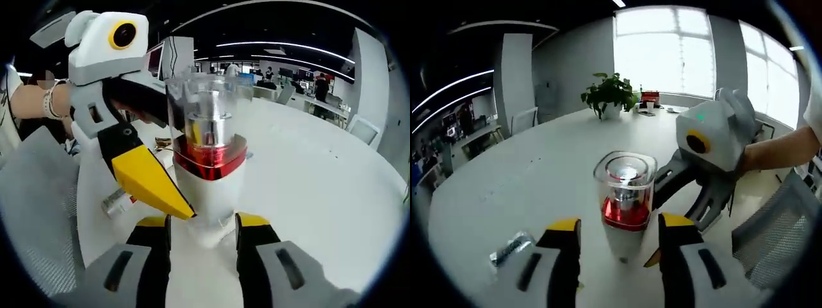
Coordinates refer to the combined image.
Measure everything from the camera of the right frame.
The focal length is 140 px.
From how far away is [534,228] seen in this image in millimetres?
193

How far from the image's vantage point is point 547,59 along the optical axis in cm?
236.0

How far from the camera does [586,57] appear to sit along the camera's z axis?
83.28 inches

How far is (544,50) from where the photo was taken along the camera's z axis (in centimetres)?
226.0

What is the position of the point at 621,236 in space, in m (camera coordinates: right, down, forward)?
(0.001, 0.069, 0.097)

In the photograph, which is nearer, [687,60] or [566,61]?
[687,60]

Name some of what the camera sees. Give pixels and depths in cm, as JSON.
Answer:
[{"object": "round white desk", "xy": [508, 179], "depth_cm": 32.2}]

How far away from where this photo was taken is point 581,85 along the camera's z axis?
2.410m

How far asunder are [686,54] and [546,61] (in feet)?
10.020

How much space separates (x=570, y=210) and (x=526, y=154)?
401 mm

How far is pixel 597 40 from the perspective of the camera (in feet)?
6.219

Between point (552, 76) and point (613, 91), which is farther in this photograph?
point (552, 76)

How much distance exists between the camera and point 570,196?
0.918ft

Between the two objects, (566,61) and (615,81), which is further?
(566,61)

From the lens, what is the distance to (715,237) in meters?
0.158

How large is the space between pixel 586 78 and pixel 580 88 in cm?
25.0

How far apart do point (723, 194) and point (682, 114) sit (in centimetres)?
9.2

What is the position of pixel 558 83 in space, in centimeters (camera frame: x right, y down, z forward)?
(-137.0, -159.3, 254.2)
